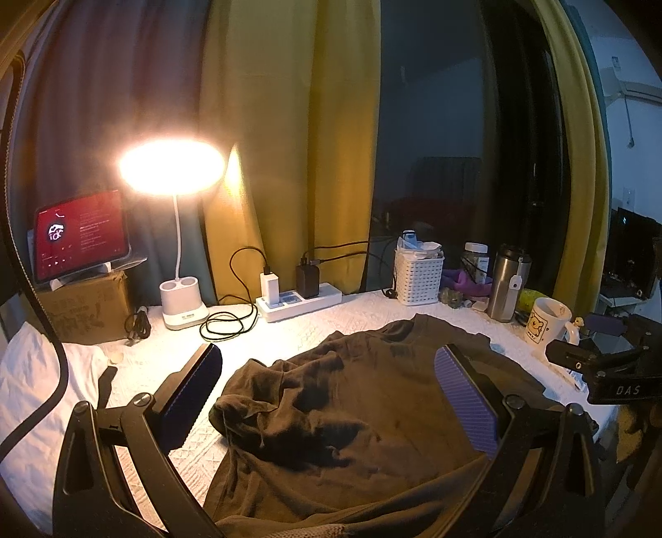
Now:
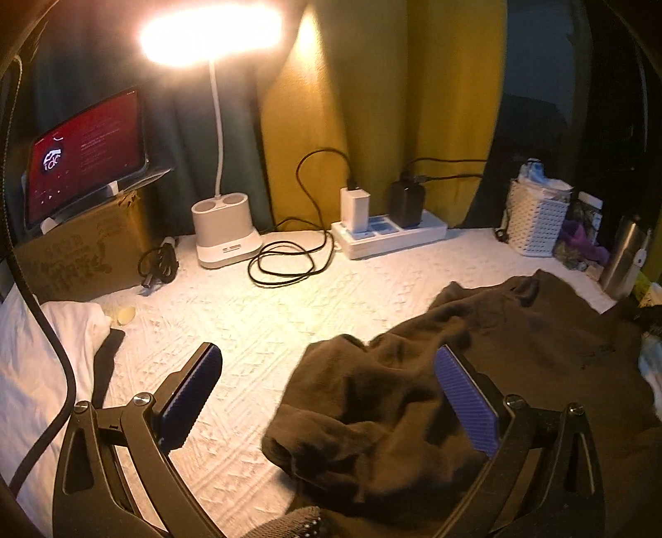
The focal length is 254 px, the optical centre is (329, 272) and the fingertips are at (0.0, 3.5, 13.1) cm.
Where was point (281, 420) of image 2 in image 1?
[218, 400]
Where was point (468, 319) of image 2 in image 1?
[341, 352]
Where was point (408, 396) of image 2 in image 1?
[283, 384]
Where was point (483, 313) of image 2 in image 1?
[351, 347]
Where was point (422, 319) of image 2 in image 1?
[307, 353]
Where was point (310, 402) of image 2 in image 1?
[234, 393]
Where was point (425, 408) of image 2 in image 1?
[293, 391]
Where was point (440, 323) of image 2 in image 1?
[320, 355]
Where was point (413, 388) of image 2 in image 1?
[285, 380]
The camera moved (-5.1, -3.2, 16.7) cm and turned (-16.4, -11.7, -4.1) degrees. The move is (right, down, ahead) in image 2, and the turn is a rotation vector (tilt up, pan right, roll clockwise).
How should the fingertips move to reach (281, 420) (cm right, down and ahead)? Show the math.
Same point in image 1: (218, 400)
Lens distortion: too large to triangulate
Depth ~ 14.3 cm
Right of the camera ~ -3.2 cm
Down from the camera ~ 9.7 cm
From the fingertips = (right, down, depth) - fingertips = (-3.2, 9.7, 14.3) - (0.0, 3.5, 13.1) = (-3.2, 6.2, 1.2) cm
Is that point where the fingertips would close? no
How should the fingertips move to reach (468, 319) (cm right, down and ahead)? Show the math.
Same point in image 1: (341, 352)
Lens distortion: too large to triangulate
Depth ~ 23.2 cm
Right of the camera ~ 14.4 cm
Down from the camera ~ 4.9 cm
From the fingertips = (right, down, depth) - fingertips = (14.4, 4.9, 23.2) - (0.0, 3.5, 13.1) = (14.4, 1.4, 10.1) cm
Is that point where the fingertips would close? no
